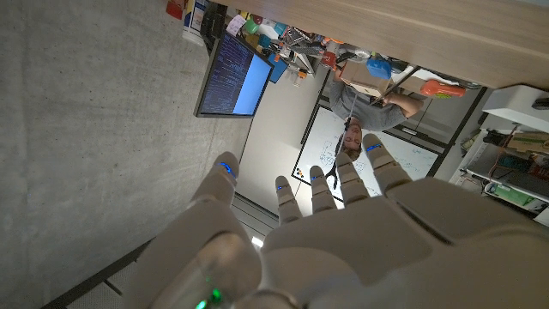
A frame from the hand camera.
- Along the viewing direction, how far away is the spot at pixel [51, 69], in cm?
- Somewhere near 69.6 centimeters.
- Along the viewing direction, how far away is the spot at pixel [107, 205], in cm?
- Somewhere near 111.5 centimeters.
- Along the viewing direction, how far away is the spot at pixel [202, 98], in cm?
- Somewhere near 84.2 centimeters.
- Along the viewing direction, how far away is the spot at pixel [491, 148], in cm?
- Somewhere near 162.8 centimeters.
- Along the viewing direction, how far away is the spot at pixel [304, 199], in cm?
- Somewhere near 243.5 centimeters.
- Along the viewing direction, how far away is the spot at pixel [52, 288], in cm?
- Somewhere near 100.6 centimeters.
